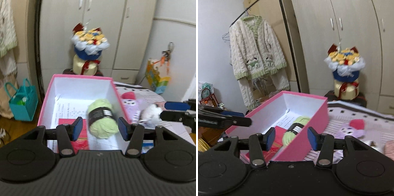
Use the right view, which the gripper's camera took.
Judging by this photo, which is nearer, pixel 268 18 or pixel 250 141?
pixel 250 141

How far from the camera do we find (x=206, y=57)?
101.8 centimetres

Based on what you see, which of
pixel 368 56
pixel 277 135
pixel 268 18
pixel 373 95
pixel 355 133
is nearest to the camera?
pixel 355 133

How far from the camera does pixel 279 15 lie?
986 mm

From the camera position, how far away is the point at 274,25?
1078 mm

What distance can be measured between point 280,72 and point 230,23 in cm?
107.1

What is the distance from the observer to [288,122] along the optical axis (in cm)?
45.1

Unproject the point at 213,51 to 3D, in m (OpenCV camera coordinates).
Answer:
(-1.054, -0.620, 1.068)

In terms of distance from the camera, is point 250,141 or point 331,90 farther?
point 331,90

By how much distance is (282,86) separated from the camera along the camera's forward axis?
1.334 meters

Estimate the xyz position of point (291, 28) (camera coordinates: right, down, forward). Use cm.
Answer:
(-4.0, -75.9, 105.5)

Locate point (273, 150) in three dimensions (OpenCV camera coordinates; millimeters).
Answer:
(-71, 170, 328)

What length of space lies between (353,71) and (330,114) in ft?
1.139

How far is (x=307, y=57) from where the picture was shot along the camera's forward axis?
0.992 meters

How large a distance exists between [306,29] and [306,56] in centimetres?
26.8

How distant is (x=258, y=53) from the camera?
96.6 cm

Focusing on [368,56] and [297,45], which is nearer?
[368,56]

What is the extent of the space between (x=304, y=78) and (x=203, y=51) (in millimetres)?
1354

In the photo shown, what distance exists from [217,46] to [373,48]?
170.8 centimetres

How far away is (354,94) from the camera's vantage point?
2.397ft

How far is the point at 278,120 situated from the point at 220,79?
1257 mm

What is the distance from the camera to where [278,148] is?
33.6 cm

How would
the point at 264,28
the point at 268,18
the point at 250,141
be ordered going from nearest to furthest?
the point at 250,141 < the point at 264,28 < the point at 268,18
